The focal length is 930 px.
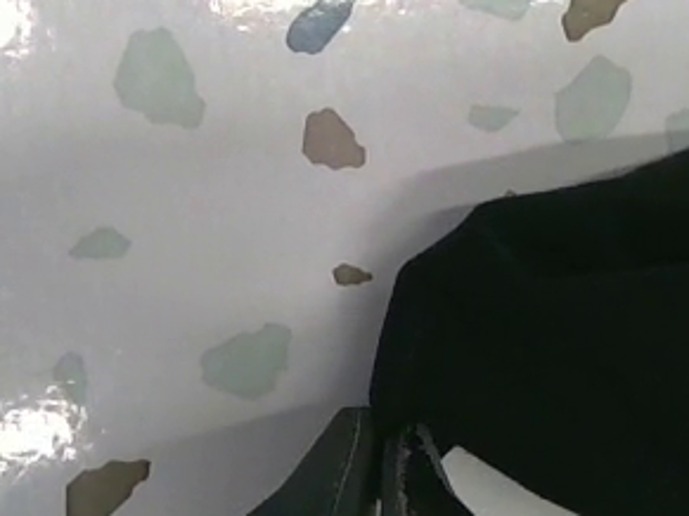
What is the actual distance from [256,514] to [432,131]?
0.242ft

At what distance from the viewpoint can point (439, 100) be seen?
15.0 centimetres

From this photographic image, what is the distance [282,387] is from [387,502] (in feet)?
0.167

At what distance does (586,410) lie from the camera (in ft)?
0.491

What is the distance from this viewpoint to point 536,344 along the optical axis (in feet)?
0.486

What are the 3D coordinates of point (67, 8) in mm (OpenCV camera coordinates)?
(-40, -36, 140)

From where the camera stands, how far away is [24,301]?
145mm

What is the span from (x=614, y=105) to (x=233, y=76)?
2.50 inches

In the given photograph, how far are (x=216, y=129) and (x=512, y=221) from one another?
4.9 centimetres

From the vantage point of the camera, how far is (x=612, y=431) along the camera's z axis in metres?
0.150

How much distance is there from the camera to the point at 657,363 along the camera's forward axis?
0.480ft

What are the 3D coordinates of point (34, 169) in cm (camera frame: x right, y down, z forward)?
(-4.6, -1.3, 14.2)

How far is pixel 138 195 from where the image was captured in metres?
0.145

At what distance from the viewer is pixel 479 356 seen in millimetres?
150

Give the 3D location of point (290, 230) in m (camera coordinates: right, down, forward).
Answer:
(-0.008, -0.004, 0.149)

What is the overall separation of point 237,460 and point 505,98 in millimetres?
74

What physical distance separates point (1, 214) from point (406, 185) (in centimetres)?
6.2

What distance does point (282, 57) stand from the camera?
145mm
